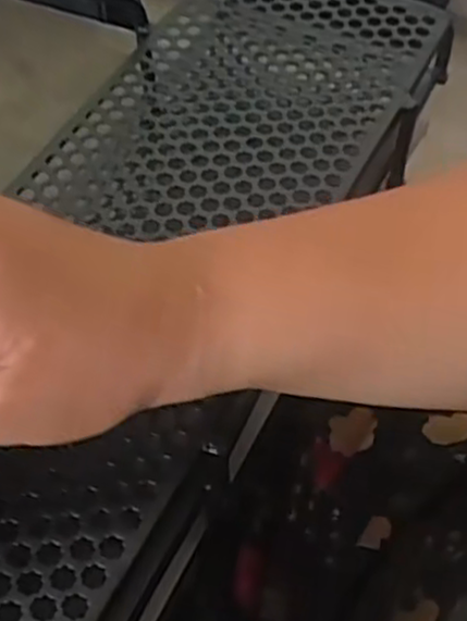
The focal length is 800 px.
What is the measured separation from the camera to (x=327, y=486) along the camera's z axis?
0.438m

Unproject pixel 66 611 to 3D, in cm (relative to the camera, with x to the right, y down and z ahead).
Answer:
(-5.6, 10.1, 26.3)

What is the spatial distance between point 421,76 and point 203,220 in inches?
7.83

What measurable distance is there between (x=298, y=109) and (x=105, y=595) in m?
0.256

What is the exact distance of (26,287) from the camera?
0.734 ft

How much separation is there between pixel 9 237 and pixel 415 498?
266 mm

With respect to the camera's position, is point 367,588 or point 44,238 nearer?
point 44,238

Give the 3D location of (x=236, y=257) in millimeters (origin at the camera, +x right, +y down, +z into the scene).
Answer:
(1, -18, 273)

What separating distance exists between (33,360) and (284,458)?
234mm

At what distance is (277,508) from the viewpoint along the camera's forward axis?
0.423 meters

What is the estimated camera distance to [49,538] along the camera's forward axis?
0.911 feet

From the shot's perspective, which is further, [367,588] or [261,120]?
[261,120]

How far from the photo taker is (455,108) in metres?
1.296

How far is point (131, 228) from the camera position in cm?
36.6

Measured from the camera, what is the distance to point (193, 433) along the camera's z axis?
0.999 ft

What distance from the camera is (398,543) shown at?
377mm

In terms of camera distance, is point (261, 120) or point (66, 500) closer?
point (66, 500)

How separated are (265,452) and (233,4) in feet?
0.823

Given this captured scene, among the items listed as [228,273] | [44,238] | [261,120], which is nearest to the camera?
[44,238]

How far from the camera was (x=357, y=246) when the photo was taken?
281 mm

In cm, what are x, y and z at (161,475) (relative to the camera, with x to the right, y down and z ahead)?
(-2.7, 6.2, 29.5)

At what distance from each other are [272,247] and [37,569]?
137mm

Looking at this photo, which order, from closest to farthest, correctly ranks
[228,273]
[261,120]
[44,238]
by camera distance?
[44,238], [228,273], [261,120]
